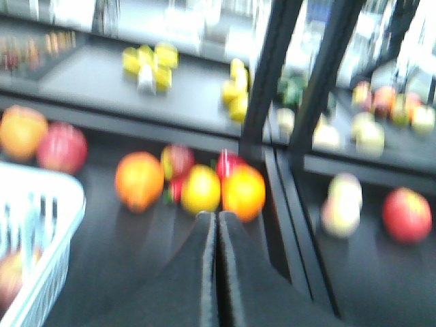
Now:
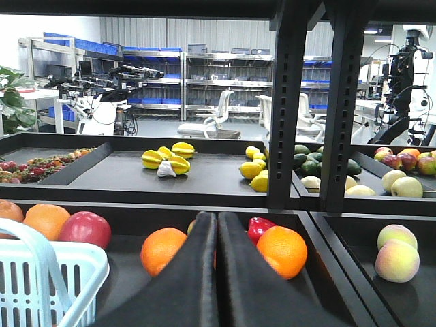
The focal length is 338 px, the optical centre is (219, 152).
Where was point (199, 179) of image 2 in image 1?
[180, 96]
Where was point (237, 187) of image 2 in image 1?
[215, 111]
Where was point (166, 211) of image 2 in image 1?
[142, 135]
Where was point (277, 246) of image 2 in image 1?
[240, 188]
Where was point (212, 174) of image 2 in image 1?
[192, 92]
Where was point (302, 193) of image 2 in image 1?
[274, 130]
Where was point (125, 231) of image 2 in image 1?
[101, 147]
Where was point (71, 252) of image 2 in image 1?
[50, 186]
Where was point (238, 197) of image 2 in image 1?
[213, 128]
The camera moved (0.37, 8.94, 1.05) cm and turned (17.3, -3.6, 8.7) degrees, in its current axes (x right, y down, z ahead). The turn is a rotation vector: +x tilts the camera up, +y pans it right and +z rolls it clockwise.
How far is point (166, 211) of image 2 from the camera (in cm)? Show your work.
Same point in image 1: (142, 135)
Lens distortion: small
With the camera's turn undone = (142, 135) rotated by (-17.3, 3.6, -8.7) degrees = (168, 249)
Shift in y = 249 - 211 = 38 px
Pixels from centre = 249 - 152 = 97 px
Depth = (focal length · move down - pixels from centre · move ahead) / shift = (338 · 8.94 - 97 · 1.05) / 38 = (3021.72 - 101.85) / 38 = 2919.87 / 38 = 76.8 cm
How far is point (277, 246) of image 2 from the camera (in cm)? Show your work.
Same point in image 1: (240, 188)
Lens distortion: small
With the camera's turn undone = (240, 188) rotated by (-17.3, 3.6, -8.7) degrees = (278, 293)
Shift in y = 293 - 246 = 47 px
Pixels from centre = 293 - 152 = 141 px
Depth = (focal length · move down - pixels from centre · move ahead) / shift = (338 · 8.94 - 141 · 1.05) / 47 = (3021.72 - 148.05) / 47 = 2873.67 / 47 = 61.1 cm
